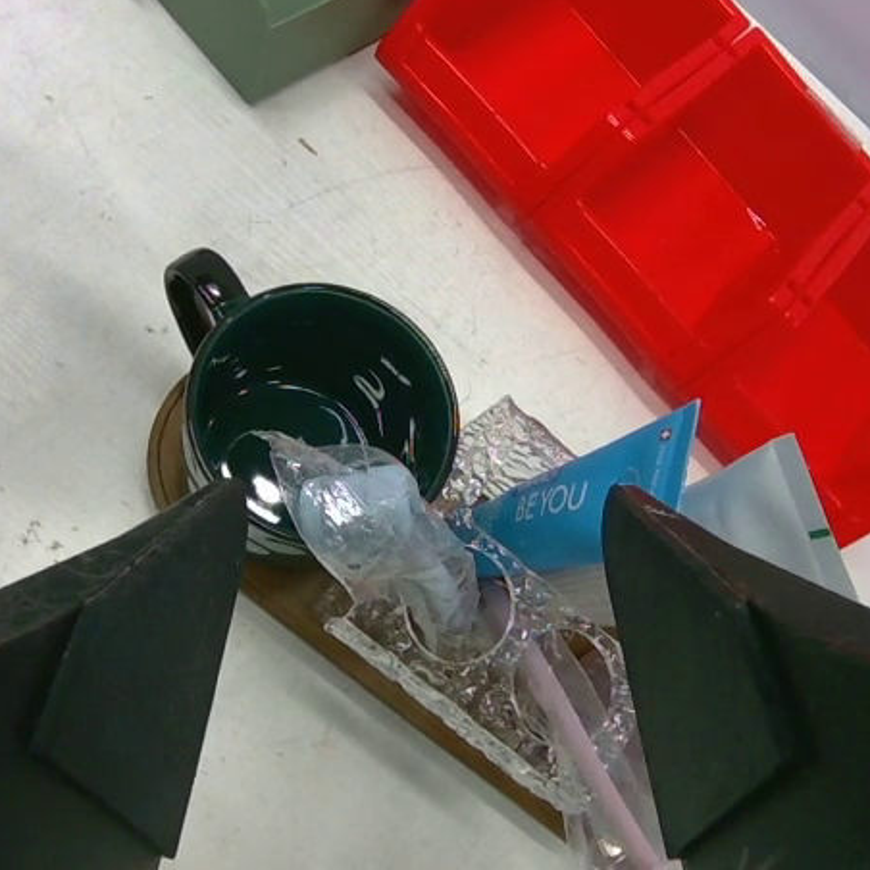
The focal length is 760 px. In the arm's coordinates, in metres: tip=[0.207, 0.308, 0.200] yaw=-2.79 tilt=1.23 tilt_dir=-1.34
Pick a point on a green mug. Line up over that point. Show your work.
Green mug: pixel (316, 389)
Spot straight below the gripper: (293, 586)
Gap right in the picture ≈ 0.003 m
Gap up in the picture ≈ 0.079 m
Picture right, in the arm's axes = (cos(yaw), sin(yaw)) = (cos(-2.79), sin(-2.79)) = (-0.939, -0.344)
Picture up, in the arm's axes = (-sin(yaw), cos(yaw)) = (0.344, -0.939)
Move = gap right × picture right + gap up × picture up = 0.003 × (-0.939, -0.344) + 0.079 × (0.344, -0.939) = (0.024, -0.075) m
Target = tip + move = (0.207, 0.308) + (0.024, -0.075) = (0.231, 0.233) m
Length of the move = √(0.024² + (-0.075)²) = 0.079 m
Lined up before the move (within 0.02 m)? 0.079 ≥ 0.02, so no
